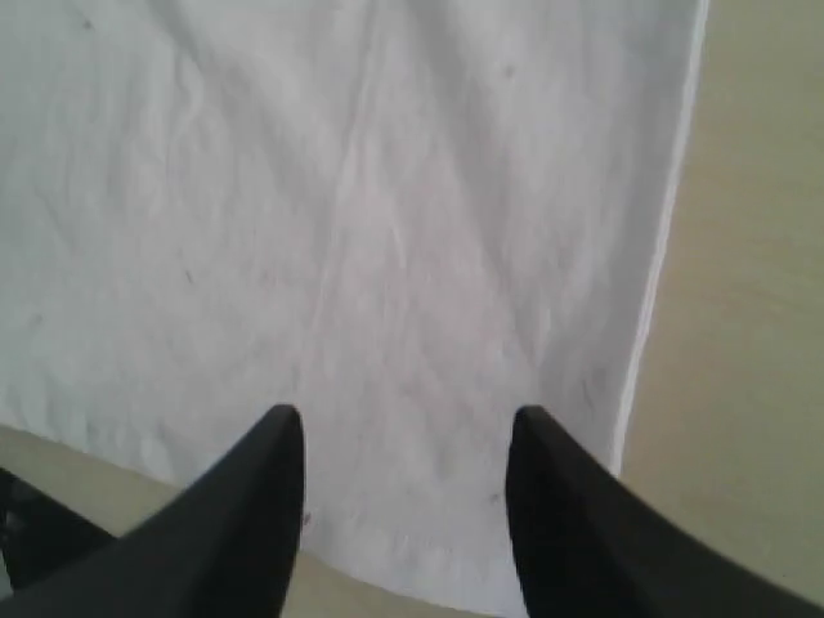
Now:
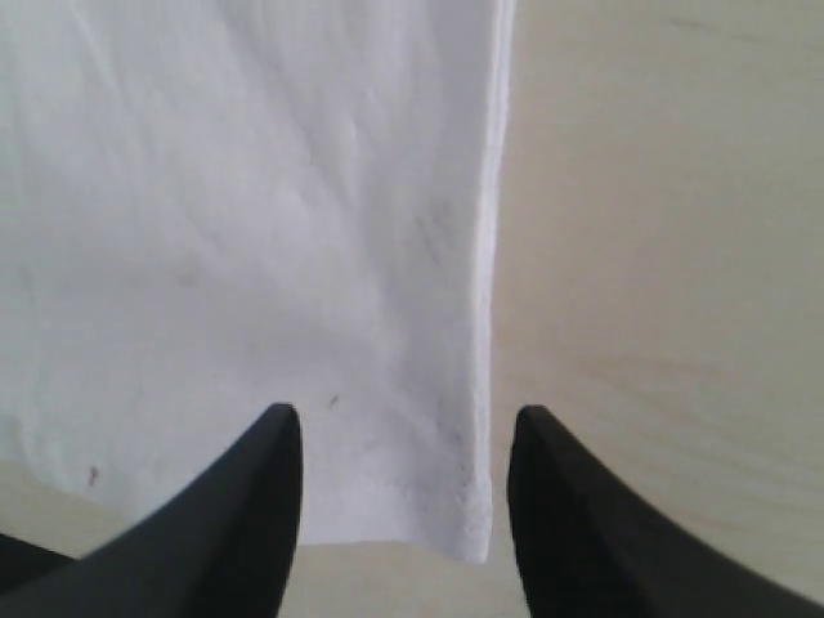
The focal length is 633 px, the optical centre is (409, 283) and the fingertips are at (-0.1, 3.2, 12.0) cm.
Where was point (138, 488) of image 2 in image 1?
[339, 535]
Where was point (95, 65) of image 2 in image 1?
[396, 255]
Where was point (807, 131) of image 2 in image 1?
out of view
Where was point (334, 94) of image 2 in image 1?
[540, 294]
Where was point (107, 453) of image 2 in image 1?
[323, 505]
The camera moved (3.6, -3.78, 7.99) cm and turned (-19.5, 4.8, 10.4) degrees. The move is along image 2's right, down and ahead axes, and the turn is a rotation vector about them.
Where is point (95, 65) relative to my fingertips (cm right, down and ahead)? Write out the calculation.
In image 1: (396, 255)
Lens distortion: small
Corrected for the turn = (396, 255) rotated by (19.5, -4.8, -10.4) degrees = (313, 35)
Parallax in x = 313 − 95 = 218 px
Pixels from centre = 313 − 409 = -96 px
Depth = (focal length × move right − pixels from centre × move ahead) ÷ parallax = (633 × 3.6 − (-96) × 7.99) ÷ 218 = (2278.8 − (-767.04)) ÷ 218 = 3045.84 ÷ 218 = 14.0 cm
Right of the camera = (x − centre x) × depth ÷ focal length = (95 − 409) × 14.0 ÷ 633 = -6.9 cm
Down from the camera = (y − centre y) × depth ÷ focal length = (65 − 283) × 14.0 ÷ 633 = -4.8 cm
From the fingertips = (right, down, depth) − fingertips = (-6.9, -4.8, 14.0) − (-0.1, 3.2, 12.0) = (-6.8, -8.0, 2.0) cm
Is that point where the fingertips would close? no
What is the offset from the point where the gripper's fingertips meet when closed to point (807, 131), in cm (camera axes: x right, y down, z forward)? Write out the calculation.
In image 1: out of view, so can't triangulate
Depth ≈ 11.4 cm
Right of the camera = (x − centre x) × depth ÷ focal length = (807 − 409) × 11.4 ÷ 633 = 7.2 cm
Down from the camera = (y − centre y) × depth ÷ focal length = (131 − 283) × 11.4 ÷ 633 = -2.7 cm
From the fingertips = (right, down, depth) − fingertips = (7.2, -2.7, 11.4) − (-0.1, 3.2, 12.0) = (7.3, -5.9, -0.6) cm
Is that point where the fingertips would close? no
